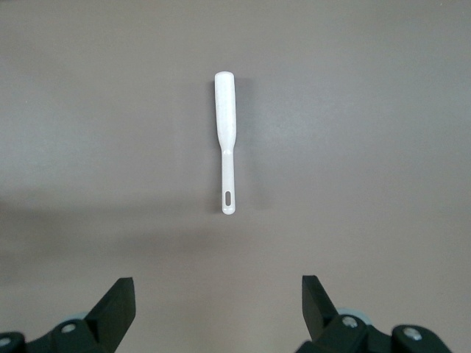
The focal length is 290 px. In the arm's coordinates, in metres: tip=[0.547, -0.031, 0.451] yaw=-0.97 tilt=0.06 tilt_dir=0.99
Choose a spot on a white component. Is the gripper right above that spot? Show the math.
White component: at (224, 88)
Going straight down, the gripper lands at: (234, 197)
Error right in the picture ≈ -0.016 m
Error up in the picture ≈ 0.207 m
Picture right, in the arm's axes = (cos(yaw), sin(yaw)) = (cos(-0.97), sin(-0.97)) = (0.565, -0.825)
Picture up, in the arm's axes = (-sin(yaw), cos(yaw)) = (0.825, 0.565)
Move = error right × picture right + error up × picture up = -0.016 × (0.565, -0.825) + 0.207 × (0.825, 0.565) = (0.162, 0.130) m
Target = tip + move = (0.547, -0.031) + (0.162, 0.130) = (0.709, 0.099) m
Length of the move = √(0.162² + 0.130²) = 0.208 m
Lined up (within 0.02 m)? 0.208 ≥ 0.02, so no
